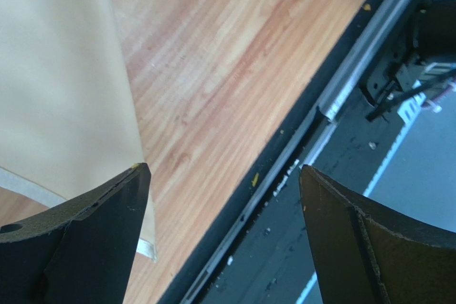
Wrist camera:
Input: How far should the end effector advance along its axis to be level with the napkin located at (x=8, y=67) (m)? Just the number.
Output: 0.048
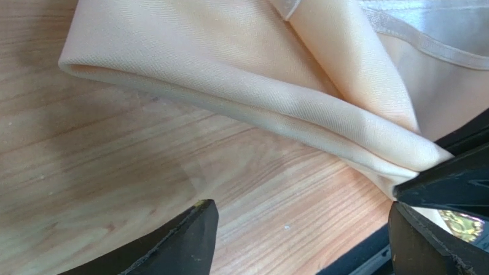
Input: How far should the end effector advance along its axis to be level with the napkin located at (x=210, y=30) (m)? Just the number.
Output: 0.045
